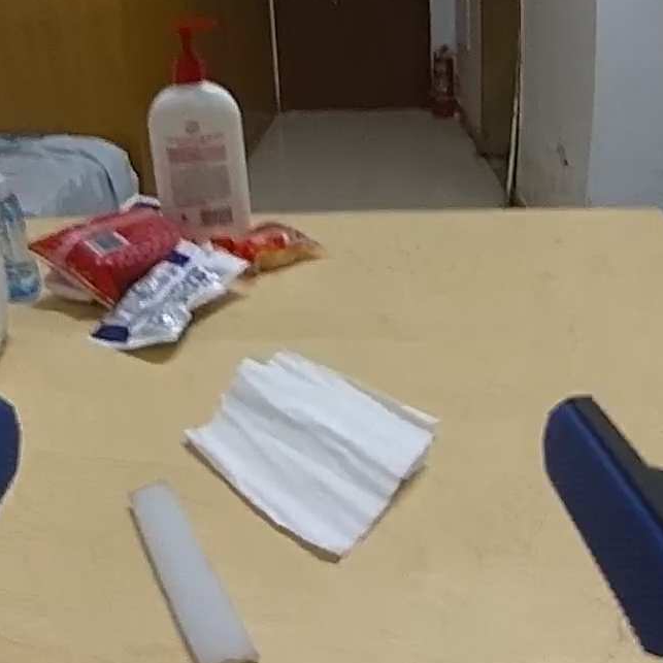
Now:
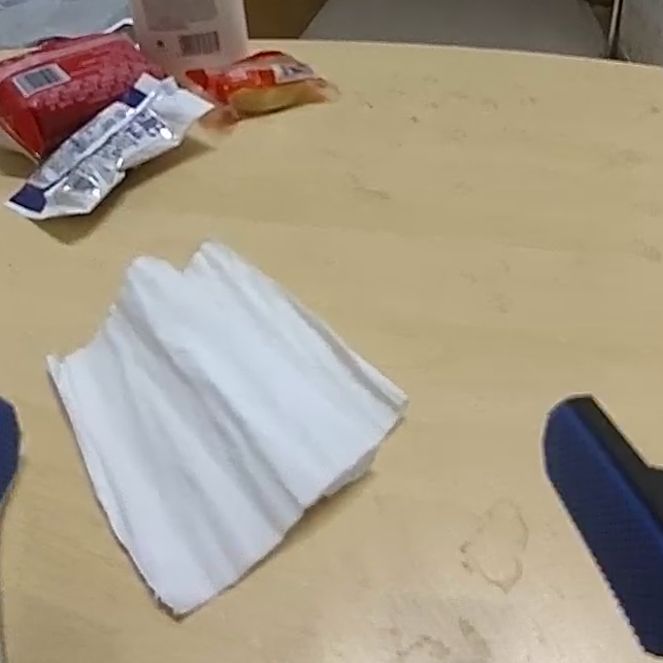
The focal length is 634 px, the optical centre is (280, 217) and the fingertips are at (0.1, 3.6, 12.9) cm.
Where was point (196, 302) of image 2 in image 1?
[291, 382]
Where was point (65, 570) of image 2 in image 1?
[249, 557]
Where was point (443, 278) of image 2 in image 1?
[441, 362]
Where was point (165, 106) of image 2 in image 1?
[210, 264]
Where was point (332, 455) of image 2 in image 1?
[409, 451]
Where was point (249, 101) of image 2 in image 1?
[266, 260]
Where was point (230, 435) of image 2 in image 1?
[341, 453]
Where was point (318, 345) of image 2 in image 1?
[373, 402]
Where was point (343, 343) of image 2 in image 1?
[390, 398]
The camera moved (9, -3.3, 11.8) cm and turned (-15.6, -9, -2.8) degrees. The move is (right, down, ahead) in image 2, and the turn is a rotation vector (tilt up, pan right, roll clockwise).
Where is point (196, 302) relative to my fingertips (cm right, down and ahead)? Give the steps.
Same point in image 1: (291, 382)
Lens distortion: small
Corrected for the turn = (291, 382) rotated by (15.6, 9, 2.8) degrees = (386, 209)
Disparity in x = 386 - 196 = 190 px
Pixels from centre = 386 - 280 = 106 px
Depth = (focal length · move right - pixels from centre · move ahead) / disparity = (634 · 9 - 106 · 11.8) / 190 = (5706 - 1250.8) / 190 = 4455.2 / 190 = 23.4 cm
Right of the camera = (x - centre x) · depth / focal length = (196 - 280) · 23.4 / 634 = -3.1 cm
Down from the camera = (y - centre y) · depth / focal length = (302 - 217) · 23.4 / 634 = 3.1 cm
Offset = (right, down, depth) - fingertips = (-3.1, 3.1, 23.4) - (0.1, 3.6, 12.9) = (-3.2, -0.5, 10.5) cm
Would closing now pinch that exact spot? no
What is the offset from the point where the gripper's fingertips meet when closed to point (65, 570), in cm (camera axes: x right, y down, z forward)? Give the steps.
Same point in image 1: (249, 557)
Lens distortion: too large to triangulate
Depth by eye ≈ 16.8 cm
Right of the camera ≈ -6.7 cm
Down from the camera ≈ 11.1 cm
Offset = (right, down, depth) - fingertips = (-6.7, 11.1, 16.8) - (0.1, 3.6, 12.9) = (-6.8, 7.5, 3.9) cm
Would closing now pinch that exact spot? no
